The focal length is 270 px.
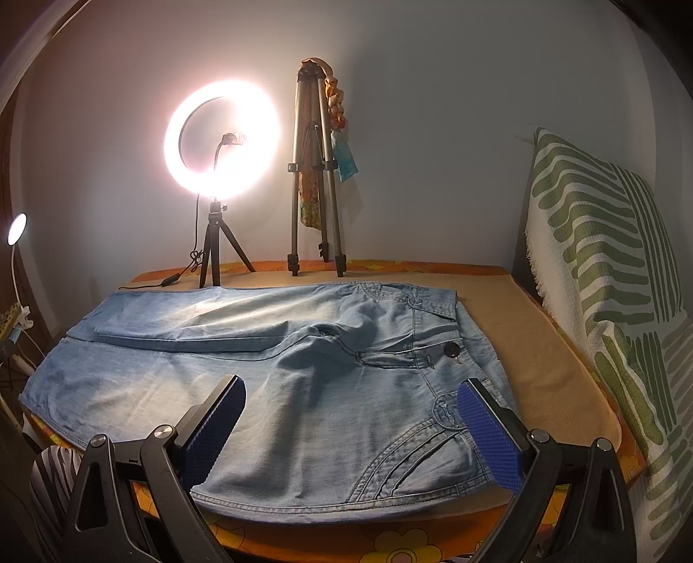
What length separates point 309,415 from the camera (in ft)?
0.764

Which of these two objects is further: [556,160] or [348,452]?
[556,160]

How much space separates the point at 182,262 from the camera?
26.41 inches

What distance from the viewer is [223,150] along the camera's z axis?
0.479 m

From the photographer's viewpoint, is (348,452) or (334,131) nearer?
(348,452)

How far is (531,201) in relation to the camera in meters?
0.534

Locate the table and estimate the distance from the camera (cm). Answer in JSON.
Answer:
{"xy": [541, 380], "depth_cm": 28.4}

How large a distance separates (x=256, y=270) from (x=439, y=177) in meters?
0.512

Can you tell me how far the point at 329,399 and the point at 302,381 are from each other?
0.034m

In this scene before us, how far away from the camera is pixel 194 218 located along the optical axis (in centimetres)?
59.9

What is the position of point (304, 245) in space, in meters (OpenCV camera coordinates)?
(-0.117, -0.132, 0.683)

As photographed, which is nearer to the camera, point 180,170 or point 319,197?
point 180,170

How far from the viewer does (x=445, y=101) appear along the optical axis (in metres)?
0.462

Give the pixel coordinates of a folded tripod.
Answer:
[333,216]

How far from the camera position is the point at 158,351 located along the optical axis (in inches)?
14.15

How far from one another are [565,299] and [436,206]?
1.237 ft

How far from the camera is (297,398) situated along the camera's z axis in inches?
9.71

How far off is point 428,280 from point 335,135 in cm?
38.1

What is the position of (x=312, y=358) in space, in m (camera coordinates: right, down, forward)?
(-0.039, 0.067, 0.280)
